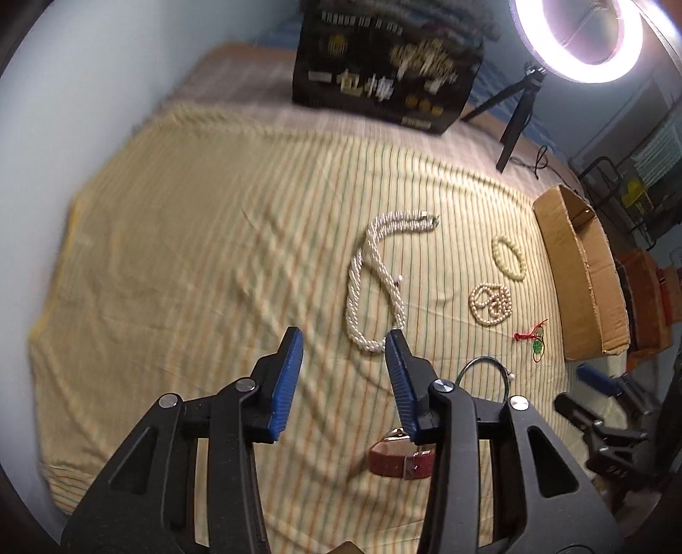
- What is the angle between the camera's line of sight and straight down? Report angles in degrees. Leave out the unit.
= 25
